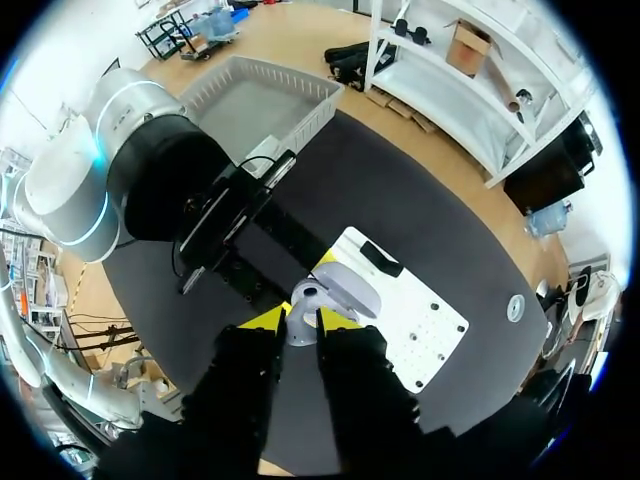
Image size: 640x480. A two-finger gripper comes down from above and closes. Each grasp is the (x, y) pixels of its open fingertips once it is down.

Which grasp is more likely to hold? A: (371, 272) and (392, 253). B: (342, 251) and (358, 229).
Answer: A

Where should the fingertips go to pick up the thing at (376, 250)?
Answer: [[370, 272], [385, 249]]

